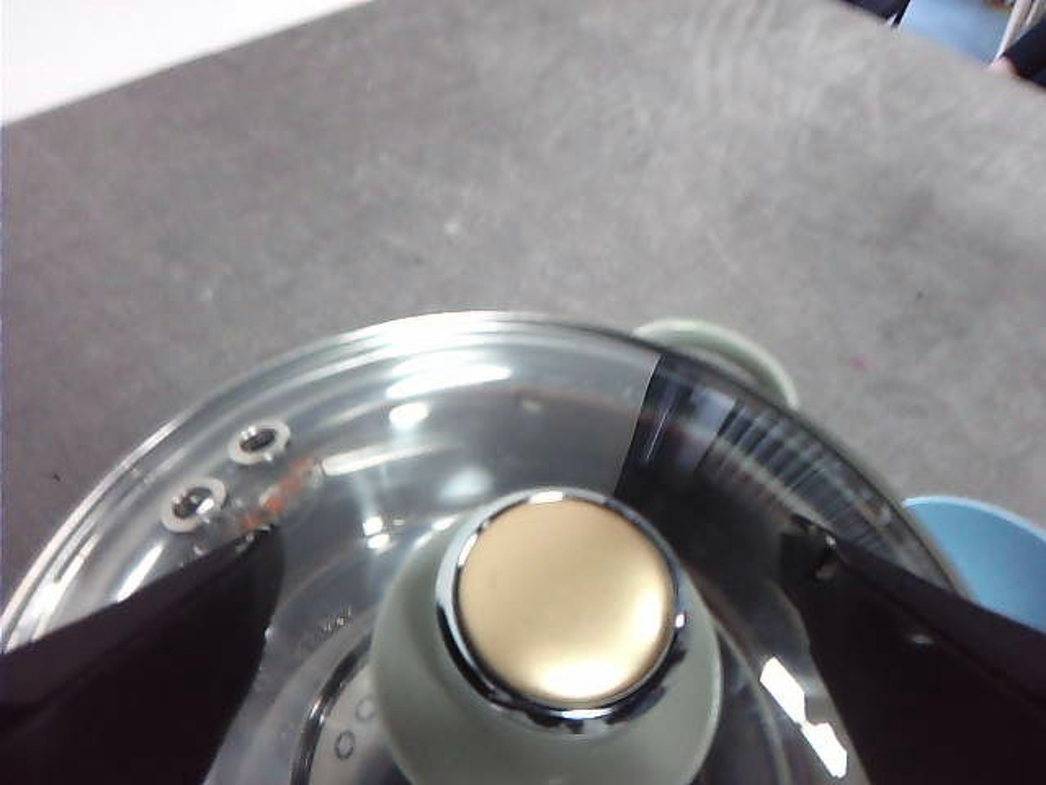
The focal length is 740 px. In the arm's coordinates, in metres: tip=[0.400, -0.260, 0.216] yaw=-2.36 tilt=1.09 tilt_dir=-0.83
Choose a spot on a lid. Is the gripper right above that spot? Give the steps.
Lid: pixel (368, 442)
Spot straight below the gripper: (533, 558)
Offset right in the image ≈ -0.046 m
Offset up in the image ≈ 0.072 m
Image right, in the arm's axes = (cos(yaw), sin(yaw)) = (cos(-2.36), sin(-2.36)) = (-0.710, -0.704)
Image up, in the arm's axes = (-sin(yaw), cos(yaw)) = (0.704, -0.710)
Move = offset right * image right + offset up * image up = -0.046 * (-0.710, -0.704) + 0.072 * (0.704, -0.710) = (0.083, -0.019) m
Goal = tip + move = (0.400, -0.260) + (0.083, -0.019) = (0.483, -0.279) m
Distance to move = sqrt(0.083^2 + (-0.019)^2) = 0.085 m
Lined up (within 0.02 m)? 0.085 >= 0.02, so no
